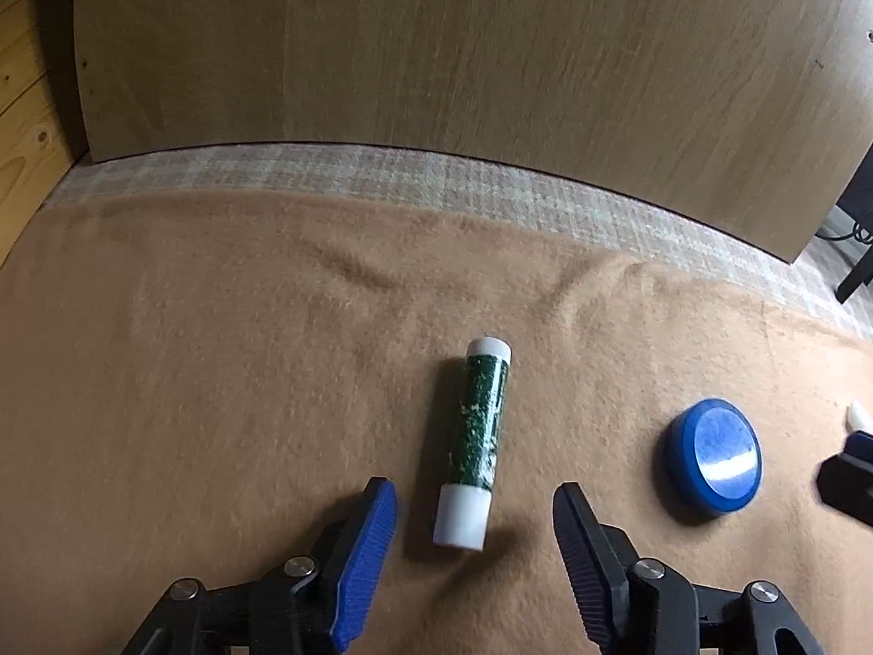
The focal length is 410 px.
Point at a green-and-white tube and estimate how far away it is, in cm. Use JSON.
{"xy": [473, 454], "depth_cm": 12.0}
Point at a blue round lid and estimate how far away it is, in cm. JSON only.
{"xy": [716, 454], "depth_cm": 14.0}
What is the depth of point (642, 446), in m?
0.149
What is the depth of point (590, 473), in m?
0.140
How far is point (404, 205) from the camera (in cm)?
17.8
